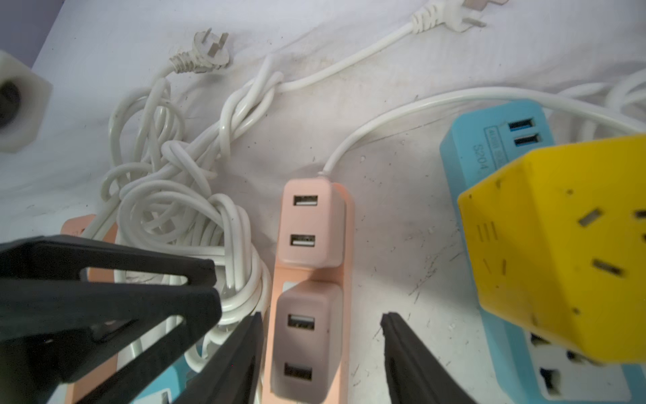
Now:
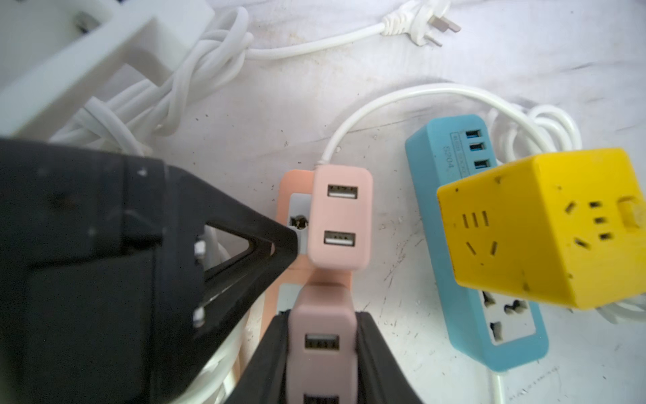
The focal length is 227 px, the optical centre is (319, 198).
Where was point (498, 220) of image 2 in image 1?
[503, 232]
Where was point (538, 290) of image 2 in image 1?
[546, 326]
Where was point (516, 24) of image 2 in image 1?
out of view
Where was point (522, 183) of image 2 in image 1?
[518, 188]
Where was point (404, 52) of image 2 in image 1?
[442, 43]
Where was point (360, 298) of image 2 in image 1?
[380, 309]
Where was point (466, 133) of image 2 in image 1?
[510, 125]
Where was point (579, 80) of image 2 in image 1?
out of view
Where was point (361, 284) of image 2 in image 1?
[381, 295]
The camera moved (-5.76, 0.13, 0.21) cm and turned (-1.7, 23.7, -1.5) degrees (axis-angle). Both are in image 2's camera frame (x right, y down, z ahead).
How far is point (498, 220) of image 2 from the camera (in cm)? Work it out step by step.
Same point in image 1: (503, 232)
Lens distortion: small
Without the rotation = (503, 232) rotated by (1.7, -23.7, 1.5) degrees = (380, 222)
Shift in x = 380 - 498 = -118 px
Pixels from centre = 380 - 319 = 61 px
Depth = (focal length * move right - pixels from centre * move ahead) / shift = (227 * (-5.76) - 61 * 0.21) / (-118) = (-1307.52 - 12.81) / (-118) = -1320.33 / (-118) = 11.2 cm
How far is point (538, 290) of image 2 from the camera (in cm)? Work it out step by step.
Same point in image 1: (546, 326)
Lens distortion: small, but non-square pixels can throw off triangulation
Estimated depth ≈ 9.8 cm
